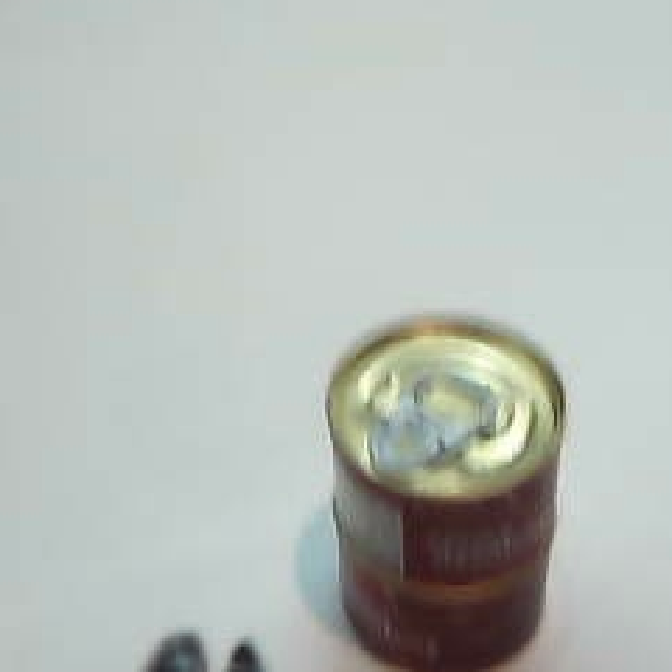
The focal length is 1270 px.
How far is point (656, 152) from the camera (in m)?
0.48
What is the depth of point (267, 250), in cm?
44.1
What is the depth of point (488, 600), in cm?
29.1
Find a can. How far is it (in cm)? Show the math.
Pixel: (443, 404)
Opposite edges: (446, 320), (446, 670)
Apparent size = 670 − 320 = 350 px
Actual size ≈ 8.3 cm
Distance = focal length × actual size ÷ apparent size = 1270 × 8.3 ÷ 350 = 30.1 cm
